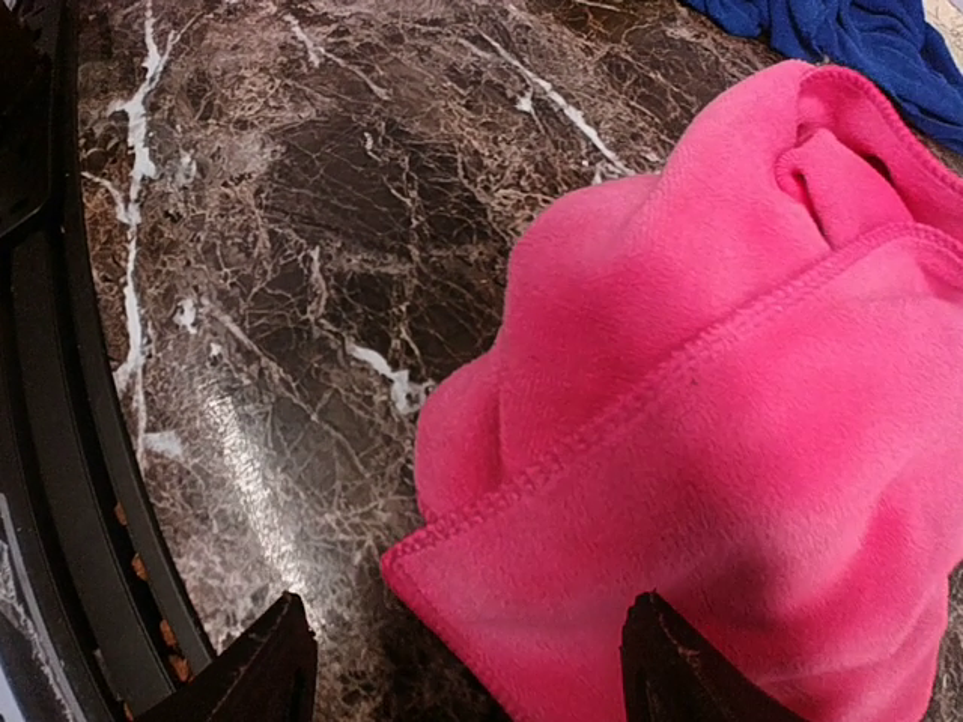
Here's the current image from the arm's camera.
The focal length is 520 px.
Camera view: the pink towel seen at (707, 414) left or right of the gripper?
right

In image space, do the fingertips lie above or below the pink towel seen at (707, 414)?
below

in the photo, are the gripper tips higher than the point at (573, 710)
yes

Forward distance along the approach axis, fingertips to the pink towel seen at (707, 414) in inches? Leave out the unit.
0.8

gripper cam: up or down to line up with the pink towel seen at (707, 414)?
up

